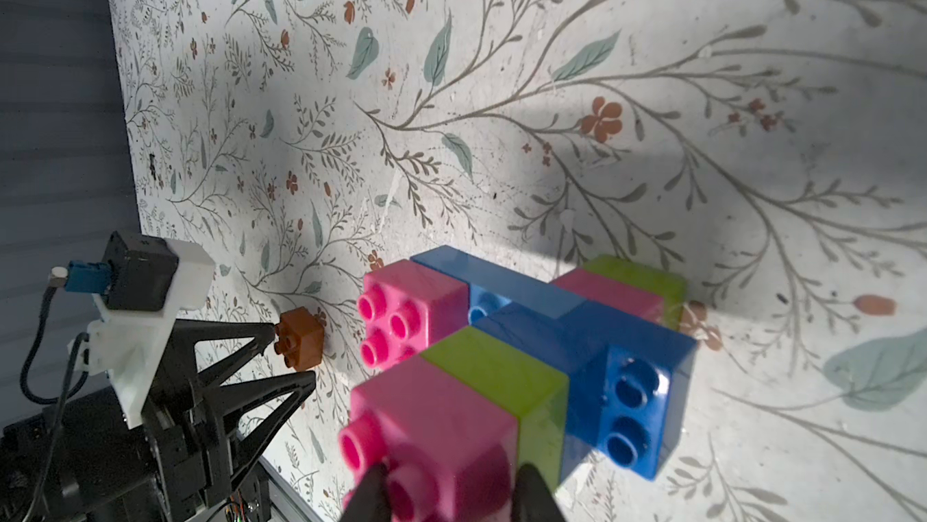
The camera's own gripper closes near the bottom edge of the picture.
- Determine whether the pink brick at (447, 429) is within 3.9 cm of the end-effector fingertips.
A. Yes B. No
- A
